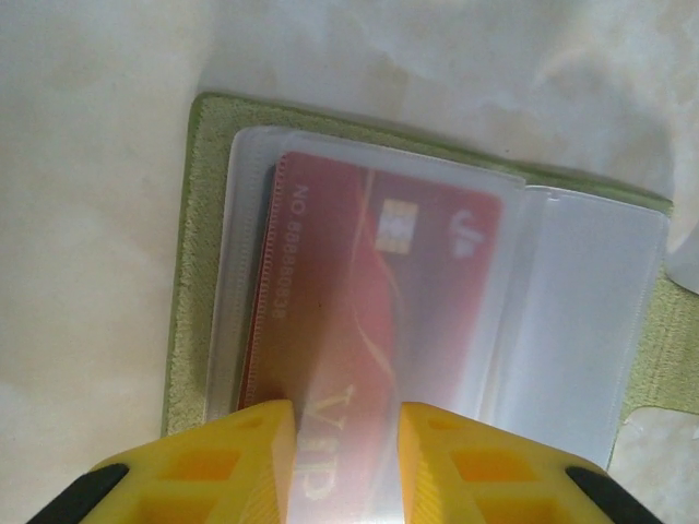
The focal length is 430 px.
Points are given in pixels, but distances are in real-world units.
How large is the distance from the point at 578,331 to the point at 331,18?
0.357ft

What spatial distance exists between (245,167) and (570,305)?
0.099 m

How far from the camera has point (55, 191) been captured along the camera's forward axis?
7.5cm

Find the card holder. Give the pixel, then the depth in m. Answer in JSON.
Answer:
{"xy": [188, 284], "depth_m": 0.086}

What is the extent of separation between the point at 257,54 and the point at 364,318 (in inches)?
2.29

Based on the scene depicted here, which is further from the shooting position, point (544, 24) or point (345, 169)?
point (544, 24)

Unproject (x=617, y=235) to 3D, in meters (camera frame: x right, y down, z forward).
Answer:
(0.082, -0.009, 0.127)

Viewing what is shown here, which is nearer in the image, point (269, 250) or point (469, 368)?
point (269, 250)

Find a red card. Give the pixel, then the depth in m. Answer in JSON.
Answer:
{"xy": [421, 278], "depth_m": 0.097}

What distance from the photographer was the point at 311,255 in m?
0.087

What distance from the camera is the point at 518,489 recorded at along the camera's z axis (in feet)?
0.197

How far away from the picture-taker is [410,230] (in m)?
0.094

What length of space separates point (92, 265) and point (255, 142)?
38 mm

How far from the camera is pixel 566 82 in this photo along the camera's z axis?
119 mm

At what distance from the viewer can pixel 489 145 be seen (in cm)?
11.2

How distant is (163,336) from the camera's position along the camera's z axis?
8.7 centimetres

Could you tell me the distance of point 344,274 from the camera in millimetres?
90

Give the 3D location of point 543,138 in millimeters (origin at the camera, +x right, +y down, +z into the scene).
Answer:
(56, -36, 120)
